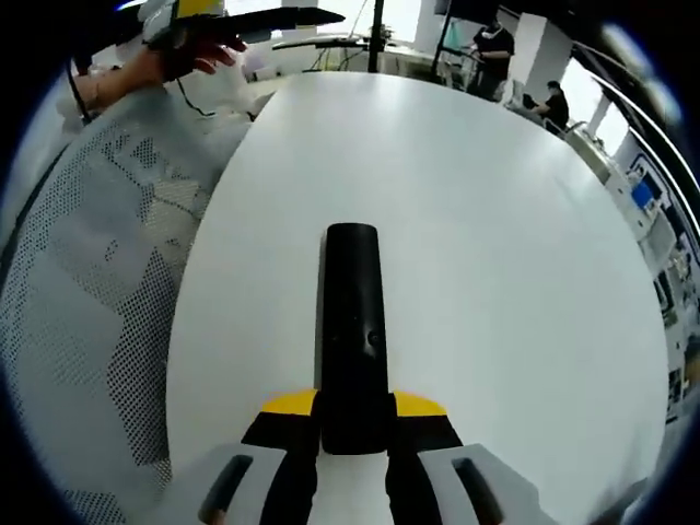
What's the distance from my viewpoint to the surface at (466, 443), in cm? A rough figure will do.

It's about 11cm away.

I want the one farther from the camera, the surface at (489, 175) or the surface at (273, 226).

It's the surface at (489, 175).

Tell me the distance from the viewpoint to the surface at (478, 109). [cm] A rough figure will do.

That's 41cm.

